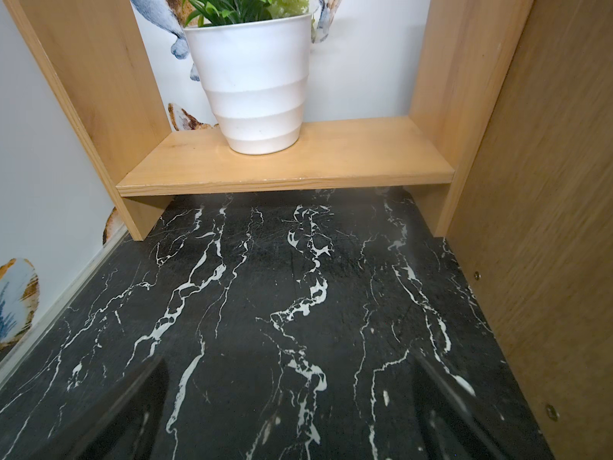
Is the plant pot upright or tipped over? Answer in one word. Upright
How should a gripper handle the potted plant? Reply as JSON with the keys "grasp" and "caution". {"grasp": "hold the sides of the pot rather than the leaves", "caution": "keep it upright and avoid squeezing too hard"}
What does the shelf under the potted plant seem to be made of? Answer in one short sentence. It seems to be made of light-coloured wood.
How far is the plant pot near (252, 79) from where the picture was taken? 0.232 meters
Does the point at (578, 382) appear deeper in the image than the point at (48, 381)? no
